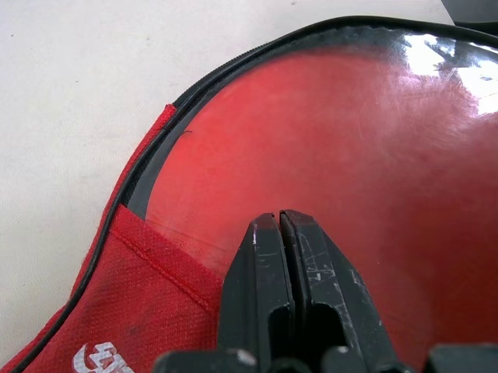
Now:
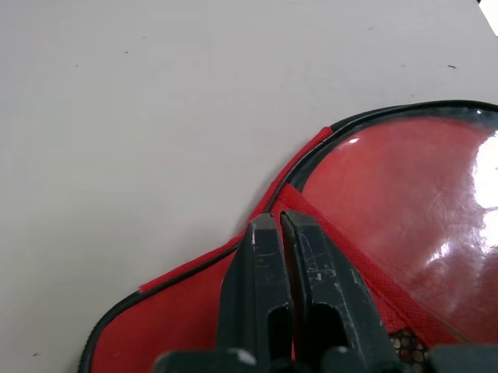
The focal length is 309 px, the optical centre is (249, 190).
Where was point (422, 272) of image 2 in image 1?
hidden
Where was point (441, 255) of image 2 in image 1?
hidden
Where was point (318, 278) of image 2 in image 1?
on the gripper
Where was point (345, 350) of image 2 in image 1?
on the gripper
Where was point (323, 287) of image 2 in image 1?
on the gripper
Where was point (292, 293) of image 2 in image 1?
on the gripper
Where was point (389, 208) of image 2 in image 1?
hidden
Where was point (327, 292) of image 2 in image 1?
on the gripper
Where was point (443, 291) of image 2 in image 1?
hidden
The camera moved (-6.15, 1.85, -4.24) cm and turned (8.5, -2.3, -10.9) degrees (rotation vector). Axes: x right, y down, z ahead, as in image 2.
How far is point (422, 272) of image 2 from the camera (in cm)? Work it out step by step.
Same point in image 1: hidden, so can't triangulate
Depth by eye ≈ 12.4 cm
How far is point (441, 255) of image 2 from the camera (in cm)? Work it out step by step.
Same point in image 1: hidden, so can't triangulate
Depth by eye ≈ 12.7 cm
